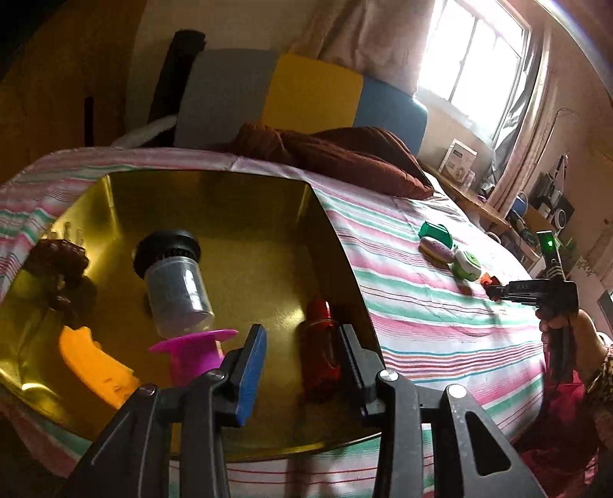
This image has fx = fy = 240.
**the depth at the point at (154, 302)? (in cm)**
roughly 12.9 cm

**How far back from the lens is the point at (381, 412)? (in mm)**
roughly 64 mm

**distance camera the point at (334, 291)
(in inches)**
roughly 7.4 in

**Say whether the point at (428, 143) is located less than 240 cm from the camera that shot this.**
yes

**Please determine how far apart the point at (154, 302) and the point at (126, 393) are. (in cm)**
roughly 6.2 cm

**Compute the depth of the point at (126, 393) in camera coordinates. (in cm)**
roughly 9.3 cm

